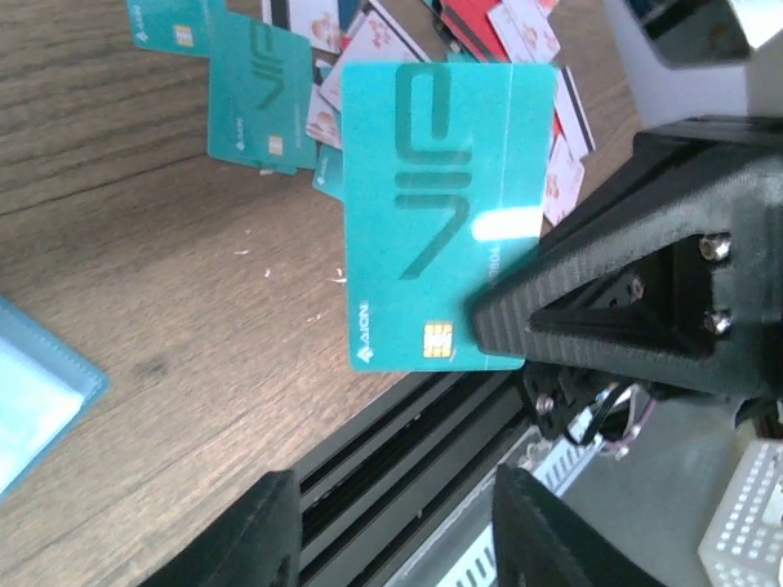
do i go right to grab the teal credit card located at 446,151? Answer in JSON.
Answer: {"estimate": true}
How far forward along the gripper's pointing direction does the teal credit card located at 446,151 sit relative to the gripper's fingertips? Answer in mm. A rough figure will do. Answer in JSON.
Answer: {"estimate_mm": 63}
